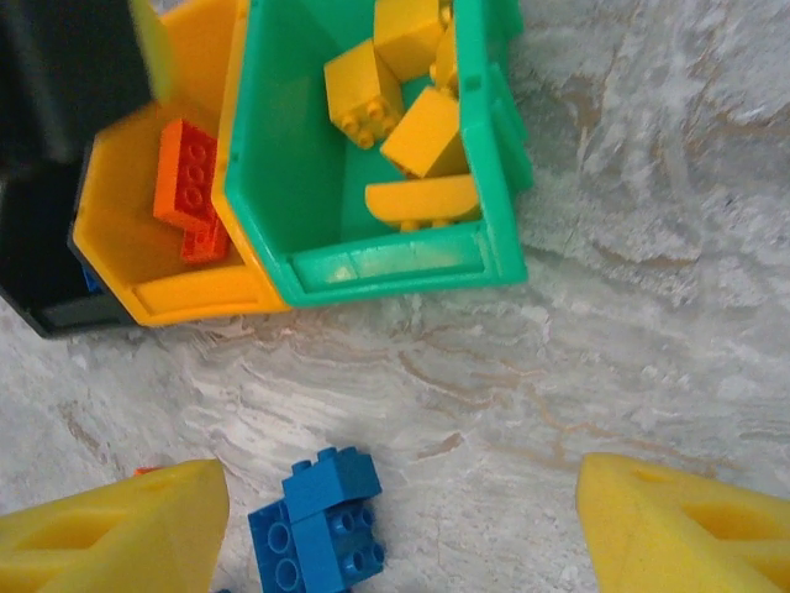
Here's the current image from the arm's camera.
Question: In the camera's view, which way would the small orange brick located at (188, 148) need to slide to line up with the small blue brick located at (343, 476): left or right?
1: left
2: right
Answer: 2: right

Question: In a Cartesian frame with y pointing up over the image, would subtracting the y of the small orange brick located at (188, 148) from the y of the small blue lego located at (325, 550) give a negative or positive number?
1: negative
2: positive
Answer: 1: negative

Question: To get rid of the small orange brick located at (188, 148) with a single half-width crop, which side should I cut away, left or right?
1: right
2: left
Answer: 2: left

Question: Would it be accurate to say the small blue lego located at (325, 550) is farther from the camera than the small orange brick located at (188, 148)?
1: no
2: yes
Answer: 1: no

Question: In a horizontally flipped, selfie-style version of this photo, is the orange-yellow bin located at (132, 250) on the left or right?
1: left
2: right
Answer: 2: right

